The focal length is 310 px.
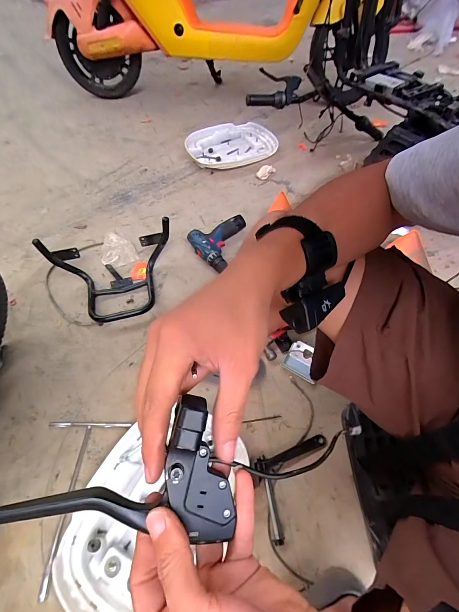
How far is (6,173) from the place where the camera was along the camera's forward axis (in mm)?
1230

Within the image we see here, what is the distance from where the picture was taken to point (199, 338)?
197 mm

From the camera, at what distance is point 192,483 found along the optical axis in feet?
0.649

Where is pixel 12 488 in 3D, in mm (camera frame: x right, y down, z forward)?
(-428, 360, 615)

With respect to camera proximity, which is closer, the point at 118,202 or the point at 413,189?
the point at 413,189

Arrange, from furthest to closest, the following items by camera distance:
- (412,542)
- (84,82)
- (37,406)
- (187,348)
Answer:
(84,82), (37,406), (412,542), (187,348)

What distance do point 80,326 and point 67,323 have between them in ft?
0.127

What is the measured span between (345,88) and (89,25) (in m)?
1.203

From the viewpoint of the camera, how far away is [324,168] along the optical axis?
4.196 ft

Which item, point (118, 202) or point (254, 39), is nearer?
point (118, 202)

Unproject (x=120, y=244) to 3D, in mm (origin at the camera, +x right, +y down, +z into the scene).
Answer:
(-347, -194, 990)

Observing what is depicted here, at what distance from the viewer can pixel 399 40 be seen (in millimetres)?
2072

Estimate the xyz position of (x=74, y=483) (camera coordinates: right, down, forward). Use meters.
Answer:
(-0.310, 0.355, 0.624)

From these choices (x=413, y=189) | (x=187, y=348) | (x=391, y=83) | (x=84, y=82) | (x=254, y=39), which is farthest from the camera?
(x=84, y=82)

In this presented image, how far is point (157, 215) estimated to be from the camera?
43.07 inches

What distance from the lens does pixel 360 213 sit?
0.313 m

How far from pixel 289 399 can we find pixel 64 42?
181.8 cm

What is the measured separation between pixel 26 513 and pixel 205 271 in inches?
31.29

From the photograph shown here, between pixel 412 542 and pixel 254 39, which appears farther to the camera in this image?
pixel 254 39

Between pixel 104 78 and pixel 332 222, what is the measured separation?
74.28 inches

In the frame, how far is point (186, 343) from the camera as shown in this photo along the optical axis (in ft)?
0.635

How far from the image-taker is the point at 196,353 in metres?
0.196

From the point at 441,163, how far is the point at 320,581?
0.645 meters
